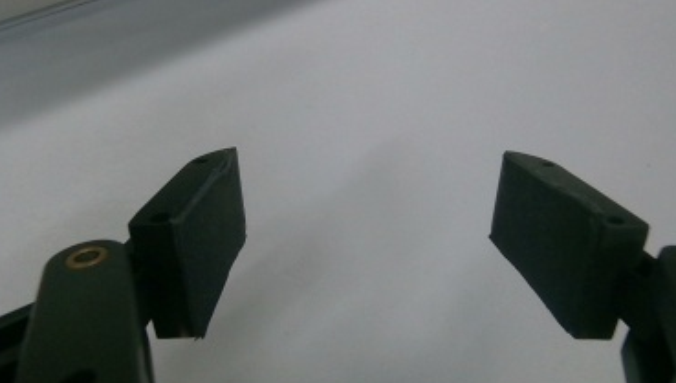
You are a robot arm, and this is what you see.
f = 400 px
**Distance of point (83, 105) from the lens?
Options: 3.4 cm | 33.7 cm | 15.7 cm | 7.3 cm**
15.7 cm

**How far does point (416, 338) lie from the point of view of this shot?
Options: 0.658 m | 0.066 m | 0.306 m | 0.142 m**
0.142 m

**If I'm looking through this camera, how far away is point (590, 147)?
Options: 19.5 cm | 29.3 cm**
19.5 cm

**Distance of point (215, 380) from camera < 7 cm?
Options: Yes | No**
No

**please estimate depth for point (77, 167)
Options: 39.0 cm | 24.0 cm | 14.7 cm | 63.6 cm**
14.7 cm

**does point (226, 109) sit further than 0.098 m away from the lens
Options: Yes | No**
Yes

